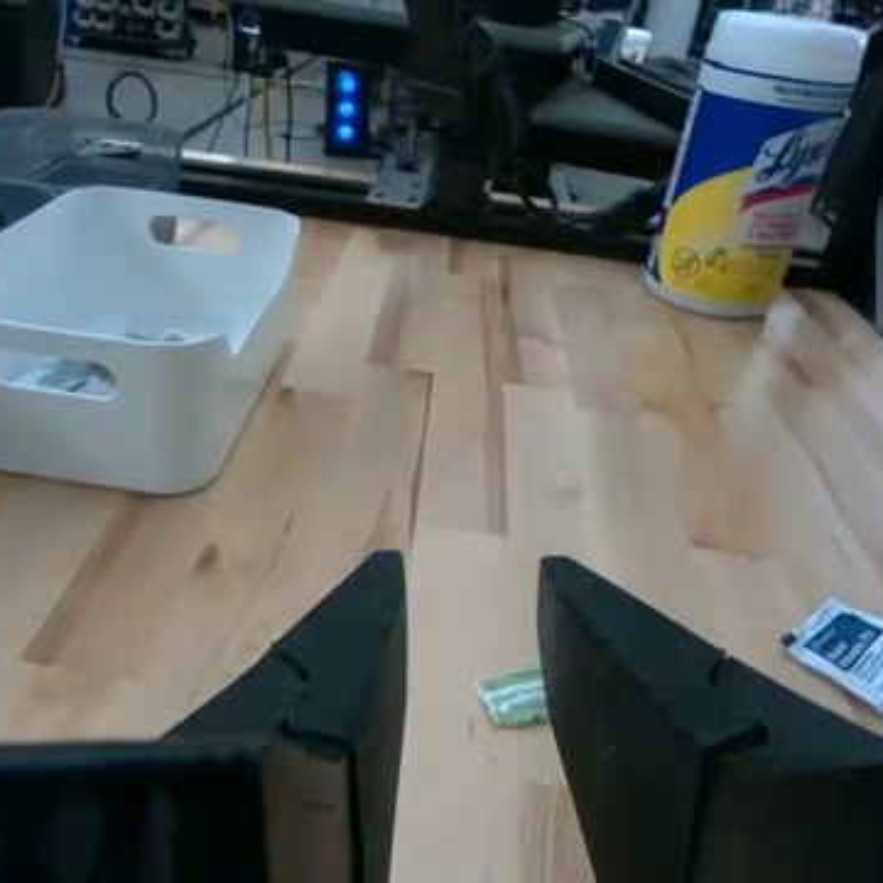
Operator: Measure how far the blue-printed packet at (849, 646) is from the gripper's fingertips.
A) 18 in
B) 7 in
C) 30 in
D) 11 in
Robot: D
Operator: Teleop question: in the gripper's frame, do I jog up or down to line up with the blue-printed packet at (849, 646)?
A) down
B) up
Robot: A
